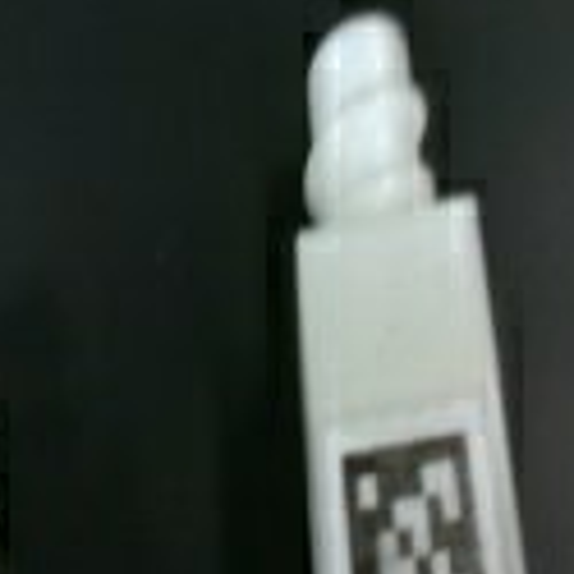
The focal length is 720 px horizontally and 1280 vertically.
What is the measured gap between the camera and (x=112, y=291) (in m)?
0.148

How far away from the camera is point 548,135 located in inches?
6.05

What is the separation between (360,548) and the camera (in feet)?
0.349

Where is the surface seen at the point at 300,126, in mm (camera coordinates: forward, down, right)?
(155, -19, 3)

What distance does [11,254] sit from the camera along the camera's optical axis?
0.492 feet

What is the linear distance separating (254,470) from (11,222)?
6.0cm

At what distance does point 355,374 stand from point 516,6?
2.96 inches

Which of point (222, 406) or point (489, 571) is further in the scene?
point (222, 406)

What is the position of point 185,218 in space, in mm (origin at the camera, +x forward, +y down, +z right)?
(151, -8, -21)

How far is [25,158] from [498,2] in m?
0.105

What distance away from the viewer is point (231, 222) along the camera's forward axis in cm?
15.1

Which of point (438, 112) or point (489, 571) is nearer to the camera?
point (489, 571)

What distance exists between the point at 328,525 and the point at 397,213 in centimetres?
3.1

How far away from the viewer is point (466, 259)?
0.116m

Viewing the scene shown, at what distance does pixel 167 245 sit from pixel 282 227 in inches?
0.94

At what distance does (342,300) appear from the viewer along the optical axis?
115 millimetres

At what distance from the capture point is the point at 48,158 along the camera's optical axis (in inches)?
6.08

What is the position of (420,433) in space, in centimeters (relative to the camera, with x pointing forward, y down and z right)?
(11.0, 1.2, 2.0)

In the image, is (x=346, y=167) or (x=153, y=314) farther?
(x=153, y=314)

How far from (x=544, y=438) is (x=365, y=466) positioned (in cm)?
4.9

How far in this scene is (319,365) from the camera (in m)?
0.113
